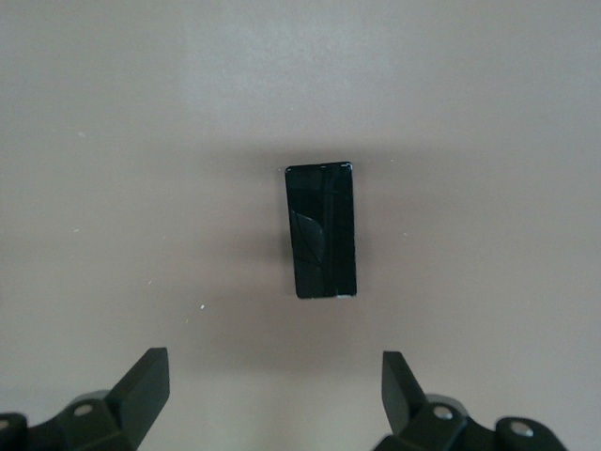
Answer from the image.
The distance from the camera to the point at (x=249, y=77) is 36 cm.
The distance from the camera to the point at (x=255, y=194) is 40 cm.
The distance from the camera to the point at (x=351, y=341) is 46 cm.
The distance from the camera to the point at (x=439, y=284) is 44 cm.
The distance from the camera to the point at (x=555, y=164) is 39 cm.
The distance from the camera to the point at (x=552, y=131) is 38 cm.
